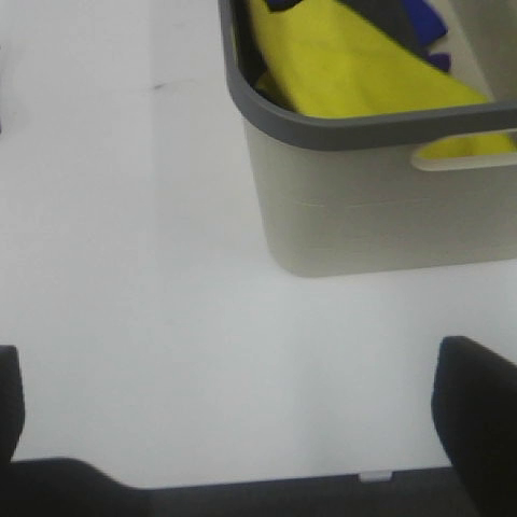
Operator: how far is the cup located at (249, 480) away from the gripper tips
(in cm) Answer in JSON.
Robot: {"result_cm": null}
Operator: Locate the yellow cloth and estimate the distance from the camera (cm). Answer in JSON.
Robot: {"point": [364, 75], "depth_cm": 41.1}
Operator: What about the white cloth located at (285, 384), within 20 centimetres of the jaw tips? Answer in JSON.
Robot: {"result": null}
